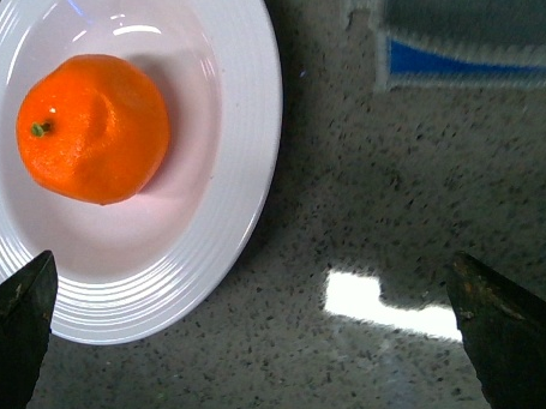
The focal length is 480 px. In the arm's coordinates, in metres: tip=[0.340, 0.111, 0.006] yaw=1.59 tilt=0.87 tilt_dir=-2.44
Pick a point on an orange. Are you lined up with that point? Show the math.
Orange: at (91, 121)
Spot straight below the gripper: (390, 241)
Gap right in the picture ≈ -0.107 m
Gap up in the picture ≈ 0.049 m
Picture right, in the arm's axes = (cos(yaw), sin(yaw)) = (cos(1.59), sin(1.59)) = (-0.019, 1.000)
Picture up, in the arm's axes = (-sin(yaw), cos(yaw)) = (-1.000, -0.019)
Move = gap right × picture right + gap up × picture up = -0.107 × (-0.019, 1.000) + 0.049 × (-1.000, -0.019) = (-0.047, -0.108) m
New position = tip + move = (0.340, 0.111) + (-0.047, -0.108) = (0.293, 0.003) m
Length of the move = √((-0.047)² + (-0.108)²) = 0.118 m
Lined up (within 0.02 m)? 0.118 ≥ 0.02, so no
